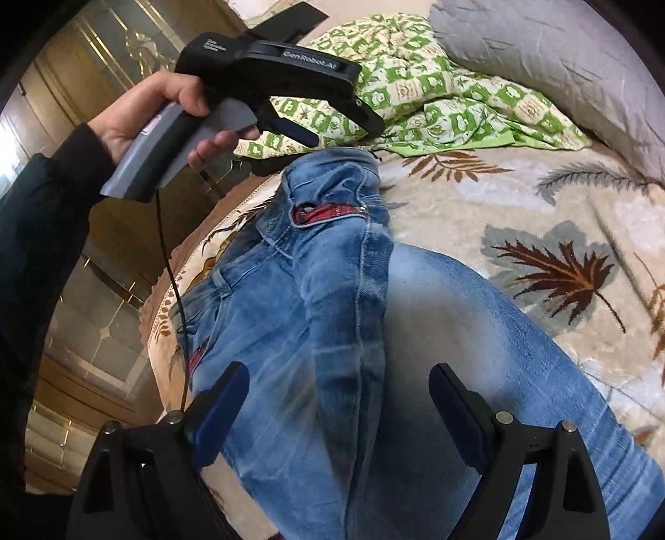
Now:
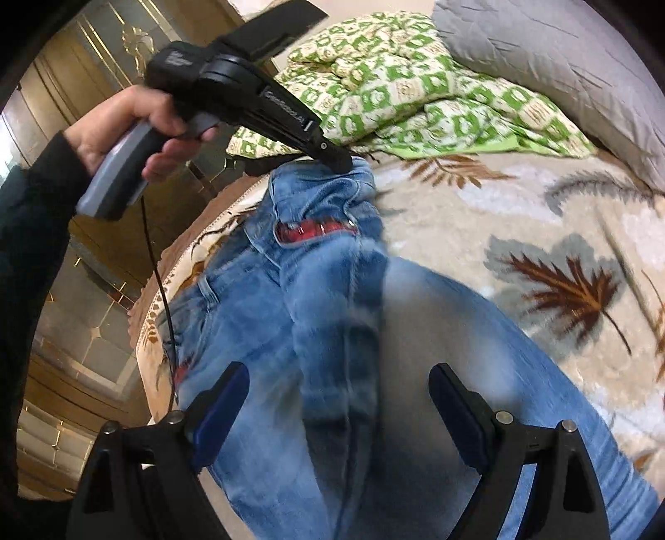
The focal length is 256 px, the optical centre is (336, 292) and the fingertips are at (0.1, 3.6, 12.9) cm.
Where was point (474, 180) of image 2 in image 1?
[471, 174]
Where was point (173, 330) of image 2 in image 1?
[185, 321]
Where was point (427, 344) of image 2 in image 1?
[431, 329]
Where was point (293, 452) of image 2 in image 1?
[303, 427]
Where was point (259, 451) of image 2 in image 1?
[270, 427]
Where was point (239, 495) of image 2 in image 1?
[250, 472]
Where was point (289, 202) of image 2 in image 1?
[305, 187]
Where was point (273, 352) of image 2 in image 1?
[284, 334]
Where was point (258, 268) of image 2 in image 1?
[269, 260]
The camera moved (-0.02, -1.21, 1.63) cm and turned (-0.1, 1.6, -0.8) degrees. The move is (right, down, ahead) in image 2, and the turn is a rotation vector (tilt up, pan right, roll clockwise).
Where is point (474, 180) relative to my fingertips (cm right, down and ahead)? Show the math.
Same point in image 1: (471, 174)
Lens distortion: too large to triangulate
Estimated depth ≈ 24.3 cm
Right of the camera ≈ 15.9 cm
Down from the camera ≈ -13.0 cm
Offset = (right, down, depth) - fingertips = (15.9, -13.0, 24.3) - (0.1, 3.6, 12.9) = (15.8, -16.6, 11.4) cm
Between the fingers? no
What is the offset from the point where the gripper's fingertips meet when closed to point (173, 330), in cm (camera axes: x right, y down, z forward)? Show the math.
Same point in image 1: (185, 321)
Lens distortion: too large to triangulate
Estimated depth ≈ 24.6 cm
Right of the camera ≈ -18.7 cm
Down from the camera ≈ 4.3 cm
Offset = (right, down, depth) - fingertips = (-18.7, 4.3, 24.6) - (0.1, 3.6, 12.9) = (-18.8, 0.7, 11.7) cm
Between the fingers? no
